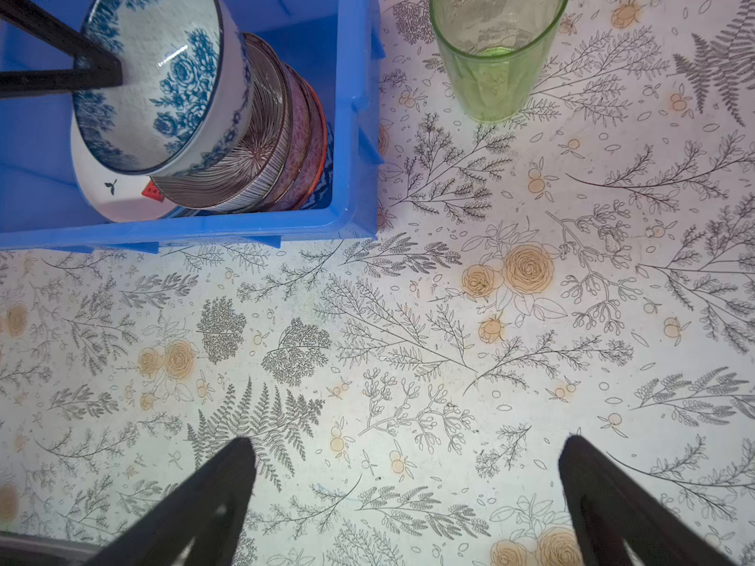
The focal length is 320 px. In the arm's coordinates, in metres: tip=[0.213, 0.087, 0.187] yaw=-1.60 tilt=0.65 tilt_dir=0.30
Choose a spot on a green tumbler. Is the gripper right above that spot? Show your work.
Green tumbler: at (494, 64)
Where the gripper would land: (455, 370)
Offset right in the image ≈ 0.037 m
Offset up in the image ≈ 0.181 m
Image right, in the arm's axes = (cos(yaw), sin(yaw)) = (cos(-1.60), sin(-1.60)) = (-0.029, -1.000)
Image up, in the arm's axes = (-sin(yaw), cos(yaw)) = (1.000, -0.029)
Move = offset right · image right + offset up · image up = 0.037 · (-0.029, -1.000) + 0.181 · (1.000, -0.029) = (0.180, -0.042) m
New position = tip + move = (0.213, 0.087) + (0.180, -0.042) = (0.393, 0.045) m
Length of the move = √(0.180² + (-0.042)²) = 0.185 m
Lined up (within 0.02 m)? 0.185 ≥ 0.02, so no
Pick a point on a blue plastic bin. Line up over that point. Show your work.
Blue plastic bin: at (156, 230)
Where the gripper would land: (455, 370)
Offset right in the image ≈ -0.204 m
Offset up in the image ≈ 0.101 m
Image right, in the arm's axes = (cos(yaw), sin(yaw)) = (cos(-1.60), sin(-1.60)) = (-0.029, -1.000)
Image up, in the arm's axes = (-sin(yaw), cos(yaw)) = (1.000, -0.029)
Move = offset right · image right + offset up · image up = -0.204 · (-0.029, -1.000) + 0.101 · (1.000, -0.029) = (0.107, 0.201) m
New position = tip + move = (0.213, 0.087) + (0.107, 0.201) = (0.320, 0.288) m
Length of the move = √(0.107² + 0.201²) = 0.228 m
Lined up to begin with (within 0.02 m)? 0.228 ≥ 0.02, so no
